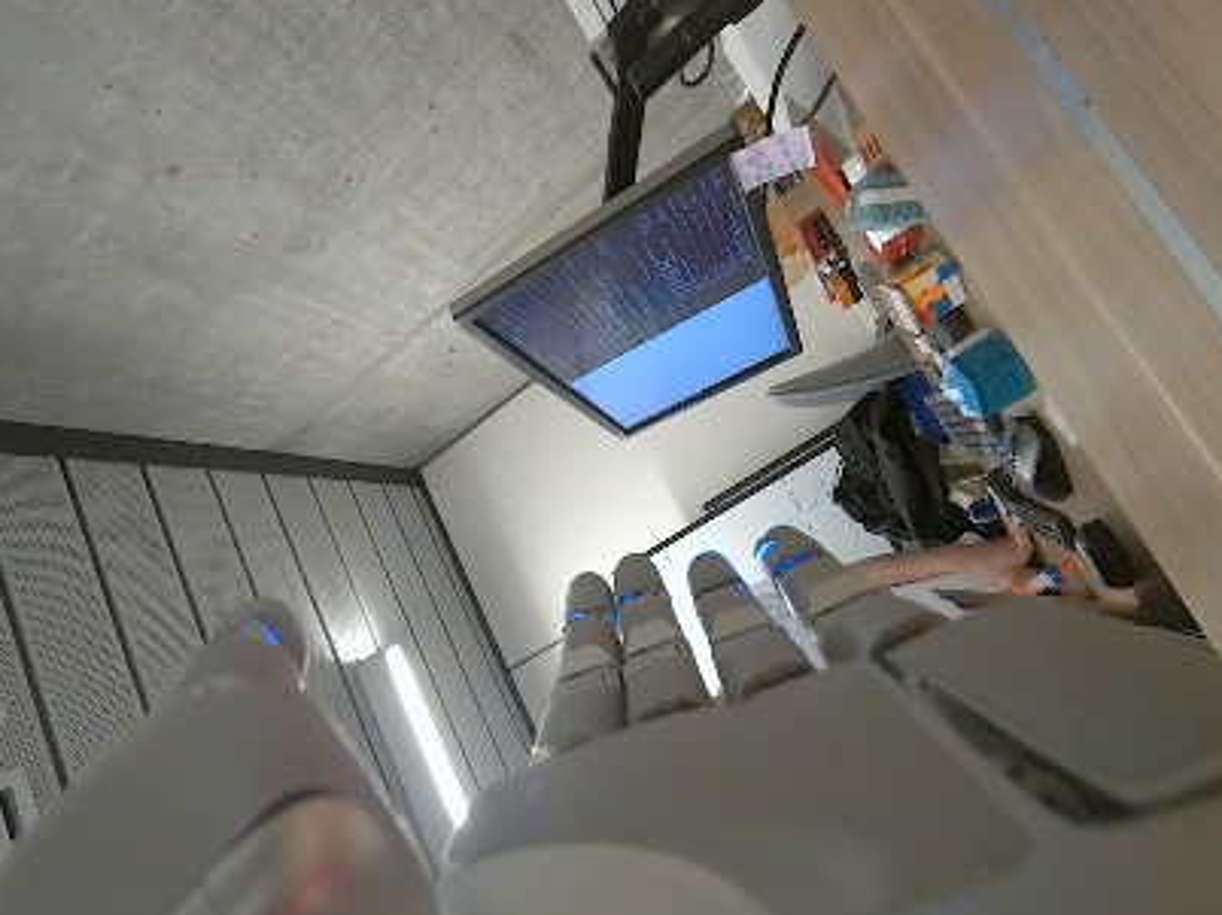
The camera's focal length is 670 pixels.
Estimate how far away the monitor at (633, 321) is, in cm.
89.7
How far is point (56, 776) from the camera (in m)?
1.280
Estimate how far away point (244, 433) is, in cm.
204.1
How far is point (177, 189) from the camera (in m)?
1.236
